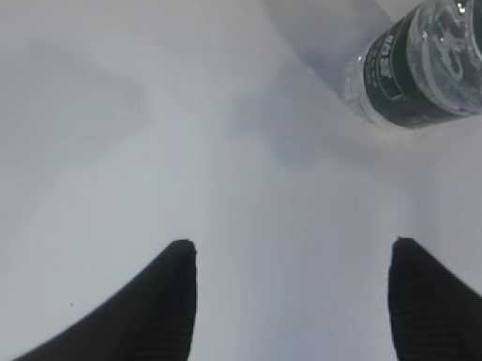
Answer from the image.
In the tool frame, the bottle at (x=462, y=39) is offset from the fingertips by 6 cm right, 5 cm up and 8 cm forward.
